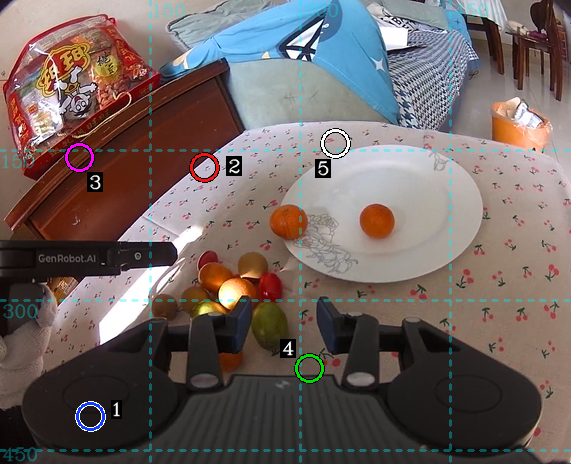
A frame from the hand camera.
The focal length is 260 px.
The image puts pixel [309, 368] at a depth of 16.7 cm.
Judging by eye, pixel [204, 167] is 45.7 cm from the camera.
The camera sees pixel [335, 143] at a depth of 37.9 cm.
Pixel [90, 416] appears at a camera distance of 3.5 cm.
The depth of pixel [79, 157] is 30.4 cm.
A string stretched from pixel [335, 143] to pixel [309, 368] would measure 32.3 cm.
